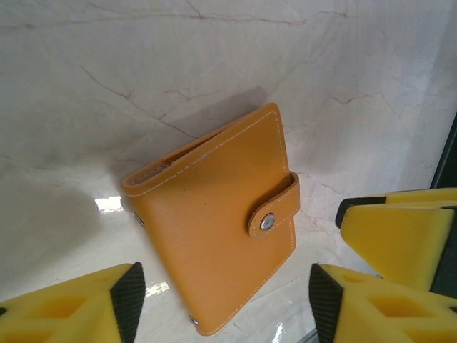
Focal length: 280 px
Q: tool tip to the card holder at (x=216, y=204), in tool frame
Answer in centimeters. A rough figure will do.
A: Left: 0 centimetres, then up: 1 centimetre, then forward: 3 centimetres
